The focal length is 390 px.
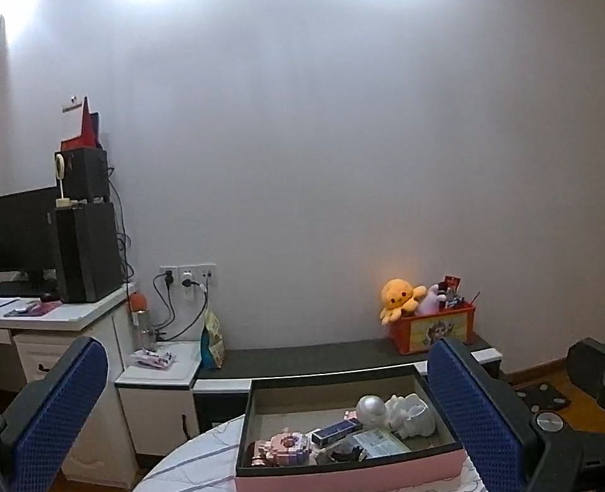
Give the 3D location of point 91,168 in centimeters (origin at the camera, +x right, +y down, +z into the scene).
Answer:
(-77.5, -28.1, 126.6)

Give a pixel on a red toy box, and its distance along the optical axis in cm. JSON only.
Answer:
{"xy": [431, 331], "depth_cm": 140.9}

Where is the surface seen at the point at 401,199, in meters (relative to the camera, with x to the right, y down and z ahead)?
(0.408, -0.188, 1.553)

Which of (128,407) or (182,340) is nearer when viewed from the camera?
(128,407)

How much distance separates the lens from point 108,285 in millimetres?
1339

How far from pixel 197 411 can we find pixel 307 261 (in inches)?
28.34

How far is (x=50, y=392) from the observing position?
0.240 feet

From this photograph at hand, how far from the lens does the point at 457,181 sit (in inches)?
61.29

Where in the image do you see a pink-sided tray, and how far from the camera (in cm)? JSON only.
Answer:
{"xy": [354, 482], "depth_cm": 38.5}

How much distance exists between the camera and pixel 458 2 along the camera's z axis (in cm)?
146.7

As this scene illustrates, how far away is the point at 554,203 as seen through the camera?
62.64 inches

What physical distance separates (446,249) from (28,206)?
179.4 cm

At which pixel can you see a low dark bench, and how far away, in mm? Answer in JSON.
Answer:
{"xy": [323, 360], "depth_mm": 1450}

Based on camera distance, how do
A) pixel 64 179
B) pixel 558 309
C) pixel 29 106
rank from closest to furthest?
1. pixel 64 179
2. pixel 29 106
3. pixel 558 309

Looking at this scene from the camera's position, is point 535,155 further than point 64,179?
Yes

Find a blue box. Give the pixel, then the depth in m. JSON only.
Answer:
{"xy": [335, 432], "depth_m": 0.465}

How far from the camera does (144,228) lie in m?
1.517

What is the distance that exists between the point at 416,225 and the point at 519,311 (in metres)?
0.702

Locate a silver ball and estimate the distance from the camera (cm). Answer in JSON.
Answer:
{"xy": [370, 407], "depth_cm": 48.0}

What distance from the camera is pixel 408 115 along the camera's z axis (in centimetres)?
151.6

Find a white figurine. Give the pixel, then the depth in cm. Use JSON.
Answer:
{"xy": [411, 414], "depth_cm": 48.1}

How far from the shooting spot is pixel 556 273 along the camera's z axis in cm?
163.3

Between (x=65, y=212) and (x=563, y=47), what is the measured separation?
2.434 m
